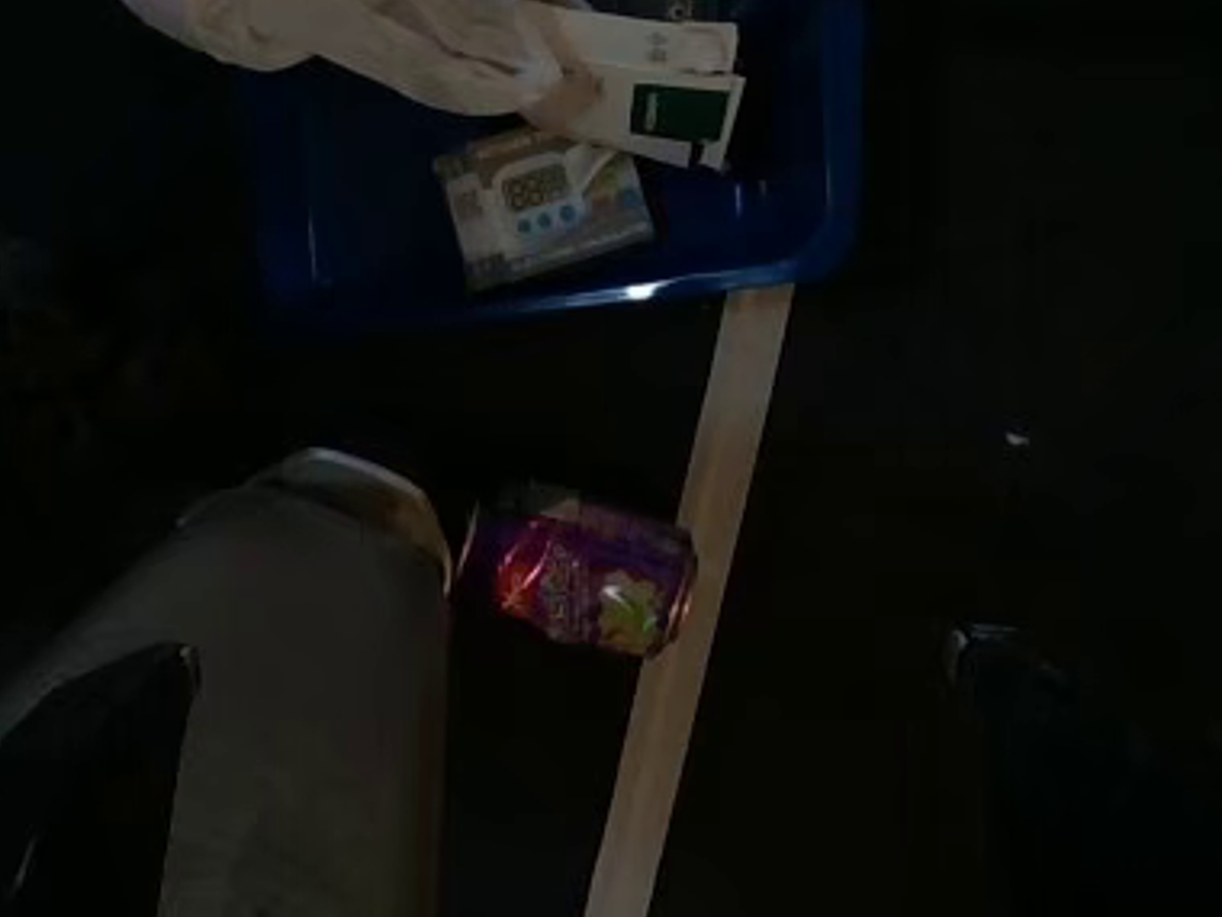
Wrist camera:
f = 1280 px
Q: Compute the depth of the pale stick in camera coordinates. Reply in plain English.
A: 635 millimeters from the camera.
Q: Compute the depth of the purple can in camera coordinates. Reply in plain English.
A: 579 millimeters from the camera.
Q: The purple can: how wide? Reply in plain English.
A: The purple can: about 67 millimeters.
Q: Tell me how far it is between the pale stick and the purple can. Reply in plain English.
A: That's roughly 100 millimeters.
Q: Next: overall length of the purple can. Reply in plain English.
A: That's around 104 millimeters.
